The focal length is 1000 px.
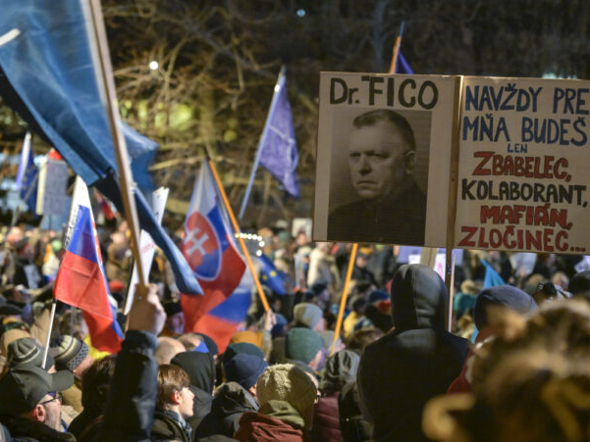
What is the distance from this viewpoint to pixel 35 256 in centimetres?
1803

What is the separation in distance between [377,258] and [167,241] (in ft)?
39.0

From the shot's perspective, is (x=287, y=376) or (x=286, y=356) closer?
(x=287, y=376)

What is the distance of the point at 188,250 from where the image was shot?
1015cm

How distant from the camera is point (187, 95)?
1022 inches

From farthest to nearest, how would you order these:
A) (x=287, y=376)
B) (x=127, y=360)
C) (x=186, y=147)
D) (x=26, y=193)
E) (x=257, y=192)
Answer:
(x=257, y=192)
(x=186, y=147)
(x=26, y=193)
(x=287, y=376)
(x=127, y=360)

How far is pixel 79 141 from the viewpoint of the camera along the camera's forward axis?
4.88 metres

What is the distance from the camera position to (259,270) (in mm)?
13302

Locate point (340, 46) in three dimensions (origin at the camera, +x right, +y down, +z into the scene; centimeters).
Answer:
(129, -500, 2852)

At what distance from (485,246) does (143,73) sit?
21431 mm

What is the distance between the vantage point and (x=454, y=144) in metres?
5.81

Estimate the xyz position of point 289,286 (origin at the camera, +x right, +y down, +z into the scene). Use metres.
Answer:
(-0.08, 0.91, 13.83)

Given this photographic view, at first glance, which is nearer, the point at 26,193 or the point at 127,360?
the point at 127,360

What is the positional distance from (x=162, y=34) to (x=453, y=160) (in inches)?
832

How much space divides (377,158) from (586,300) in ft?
11.9

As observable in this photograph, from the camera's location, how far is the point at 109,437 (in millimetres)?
3179

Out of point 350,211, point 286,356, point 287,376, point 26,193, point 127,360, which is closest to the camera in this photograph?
point 127,360

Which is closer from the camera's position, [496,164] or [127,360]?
[127,360]

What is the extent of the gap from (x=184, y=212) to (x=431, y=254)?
68.7 ft

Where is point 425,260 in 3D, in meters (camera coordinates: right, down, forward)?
(1.00, 0.30, 7.66)

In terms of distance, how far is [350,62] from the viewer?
2780 centimetres

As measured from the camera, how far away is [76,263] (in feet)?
24.0

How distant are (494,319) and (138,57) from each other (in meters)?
25.2
